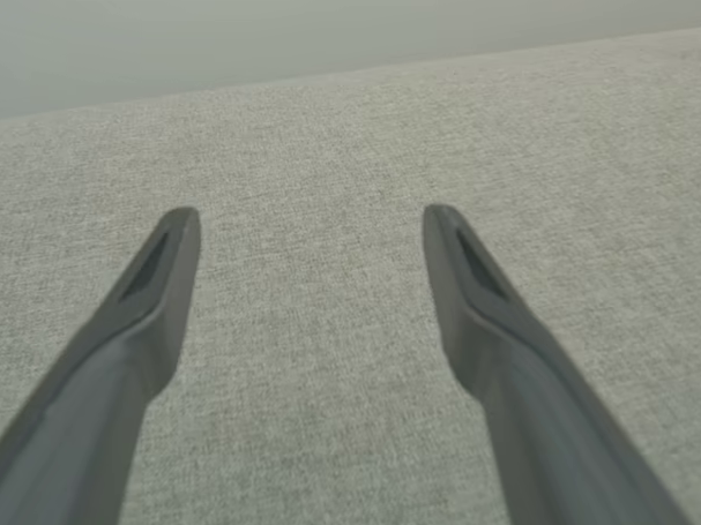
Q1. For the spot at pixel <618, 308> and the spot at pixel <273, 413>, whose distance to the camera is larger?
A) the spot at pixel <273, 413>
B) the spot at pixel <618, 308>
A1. B

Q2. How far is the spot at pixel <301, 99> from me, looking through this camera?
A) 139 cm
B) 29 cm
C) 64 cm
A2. B

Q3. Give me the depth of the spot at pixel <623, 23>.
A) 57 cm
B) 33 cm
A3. A

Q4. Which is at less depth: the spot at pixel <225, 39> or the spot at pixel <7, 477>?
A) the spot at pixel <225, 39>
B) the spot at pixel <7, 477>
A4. B

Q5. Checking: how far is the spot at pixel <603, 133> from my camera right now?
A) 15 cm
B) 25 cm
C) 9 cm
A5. B

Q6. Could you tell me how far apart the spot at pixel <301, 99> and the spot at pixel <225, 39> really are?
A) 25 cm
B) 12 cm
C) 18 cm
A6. A

